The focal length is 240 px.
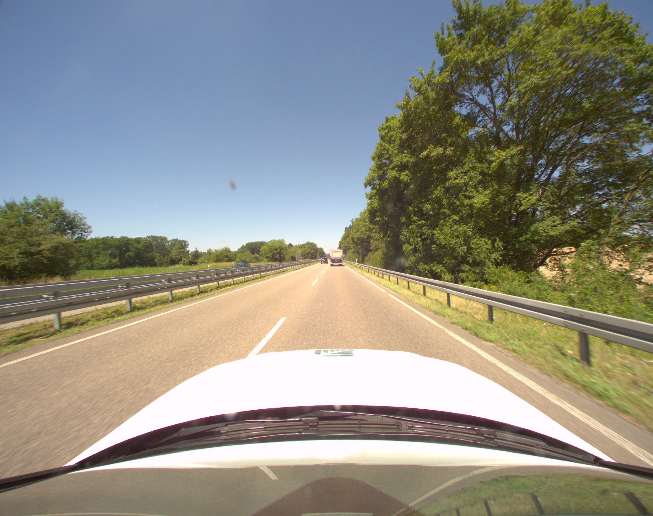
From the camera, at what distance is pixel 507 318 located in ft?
19.9

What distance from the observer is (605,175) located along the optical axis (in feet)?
39.0

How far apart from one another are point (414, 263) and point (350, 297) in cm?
1013

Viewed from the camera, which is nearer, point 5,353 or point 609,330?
point 609,330

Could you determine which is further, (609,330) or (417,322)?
(417,322)

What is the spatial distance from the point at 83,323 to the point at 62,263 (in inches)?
1056

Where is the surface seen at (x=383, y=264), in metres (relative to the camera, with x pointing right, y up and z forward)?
(6.88, -1.02, 32.28)

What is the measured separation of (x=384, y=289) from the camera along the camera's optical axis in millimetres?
12137

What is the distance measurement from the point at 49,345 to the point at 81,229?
28.5 meters

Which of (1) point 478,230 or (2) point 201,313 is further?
(1) point 478,230

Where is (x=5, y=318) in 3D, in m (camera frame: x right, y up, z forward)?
(-6.35, -1.18, 4.77)

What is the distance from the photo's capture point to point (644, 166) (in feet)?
33.5

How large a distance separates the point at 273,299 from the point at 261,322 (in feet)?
11.3

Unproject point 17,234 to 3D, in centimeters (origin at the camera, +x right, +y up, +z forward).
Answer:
(-2458, 171, 1917)

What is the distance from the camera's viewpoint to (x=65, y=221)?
2359 cm

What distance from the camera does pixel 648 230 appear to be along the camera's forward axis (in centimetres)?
1121

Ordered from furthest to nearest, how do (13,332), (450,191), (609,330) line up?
(450,191), (13,332), (609,330)

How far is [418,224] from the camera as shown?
1804 centimetres

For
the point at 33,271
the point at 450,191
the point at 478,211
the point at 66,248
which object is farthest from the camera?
the point at 66,248

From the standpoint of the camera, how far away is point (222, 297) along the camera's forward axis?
10.0 metres

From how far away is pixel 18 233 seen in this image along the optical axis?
19148 mm

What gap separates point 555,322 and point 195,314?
7954mm

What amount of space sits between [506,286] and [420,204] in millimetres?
11166
